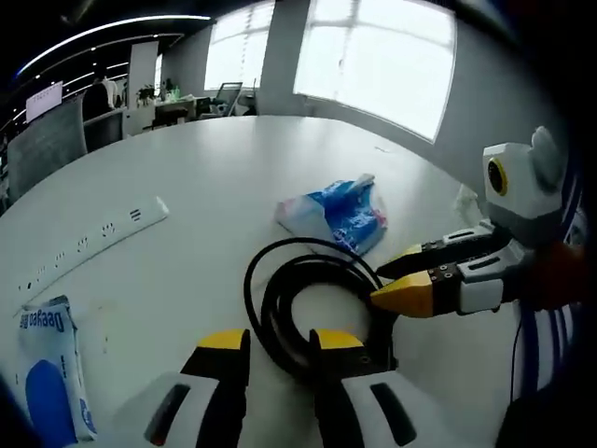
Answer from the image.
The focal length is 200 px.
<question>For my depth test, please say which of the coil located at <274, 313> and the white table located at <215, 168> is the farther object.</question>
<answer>white table</answer>
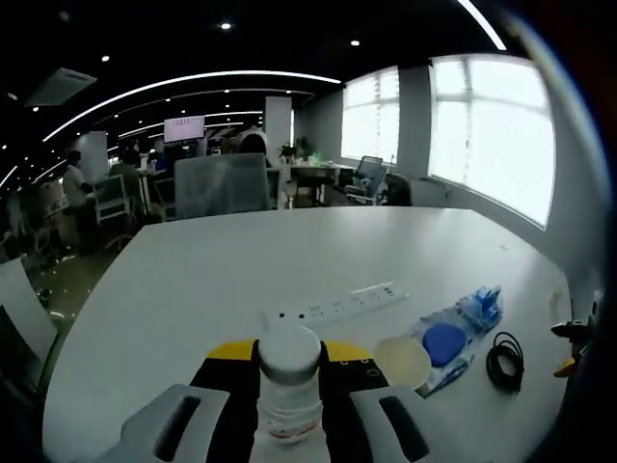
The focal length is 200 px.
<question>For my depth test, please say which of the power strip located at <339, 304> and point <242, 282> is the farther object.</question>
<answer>point <242, 282></answer>
